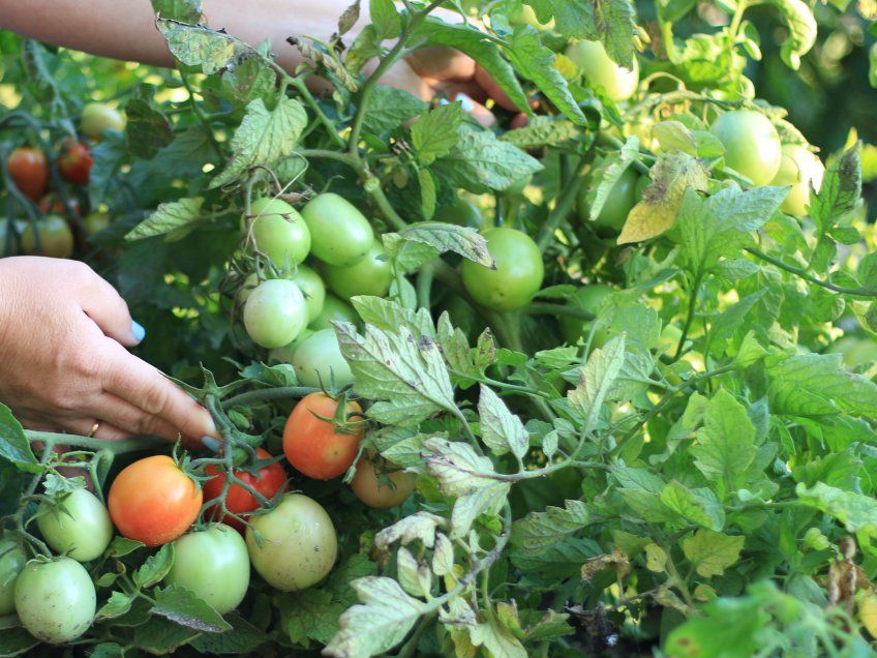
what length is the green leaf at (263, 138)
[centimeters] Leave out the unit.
8.0
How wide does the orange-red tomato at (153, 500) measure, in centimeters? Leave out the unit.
5.6
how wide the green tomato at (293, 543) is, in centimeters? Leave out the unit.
6.0
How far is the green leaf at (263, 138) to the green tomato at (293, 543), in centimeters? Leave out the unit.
26.4
